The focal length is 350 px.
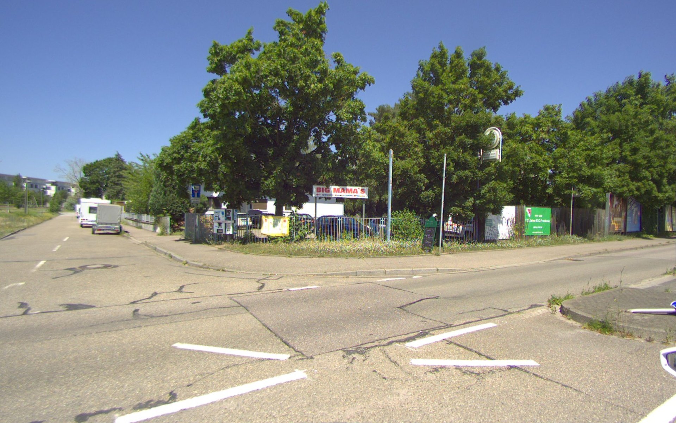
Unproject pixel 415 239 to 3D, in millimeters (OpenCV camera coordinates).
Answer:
(3083, 1014, 14221)

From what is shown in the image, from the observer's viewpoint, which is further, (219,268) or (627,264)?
(627,264)

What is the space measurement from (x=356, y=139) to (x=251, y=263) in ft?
23.8

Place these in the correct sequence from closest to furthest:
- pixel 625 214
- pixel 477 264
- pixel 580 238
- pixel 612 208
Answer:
1. pixel 477 264
2. pixel 580 238
3. pixel 612 208
4. pixel 625 214

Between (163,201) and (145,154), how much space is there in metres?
11.2

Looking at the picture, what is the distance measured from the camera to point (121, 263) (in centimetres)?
1057

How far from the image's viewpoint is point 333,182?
1727 centimetres

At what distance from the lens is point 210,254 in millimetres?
11835

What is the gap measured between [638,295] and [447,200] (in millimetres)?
10018

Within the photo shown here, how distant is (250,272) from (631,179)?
2727 cm

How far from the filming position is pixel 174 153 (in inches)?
565

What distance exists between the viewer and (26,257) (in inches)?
452

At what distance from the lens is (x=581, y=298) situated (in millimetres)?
6085

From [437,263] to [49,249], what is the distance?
50.0 feet

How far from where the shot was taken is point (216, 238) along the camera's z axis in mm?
16408

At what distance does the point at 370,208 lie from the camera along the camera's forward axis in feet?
164

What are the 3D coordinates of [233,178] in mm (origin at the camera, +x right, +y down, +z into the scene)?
(-4539, -1461, 14707)

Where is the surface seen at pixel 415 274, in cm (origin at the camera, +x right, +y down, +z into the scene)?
(198, 153, 916)

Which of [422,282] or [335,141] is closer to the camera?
[422,282]

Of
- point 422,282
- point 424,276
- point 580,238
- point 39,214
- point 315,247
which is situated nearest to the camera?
point 422,282

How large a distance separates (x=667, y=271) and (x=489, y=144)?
25.9 feet

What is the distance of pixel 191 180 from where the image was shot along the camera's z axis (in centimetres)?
1442

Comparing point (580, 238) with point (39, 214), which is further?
point (39, 214)
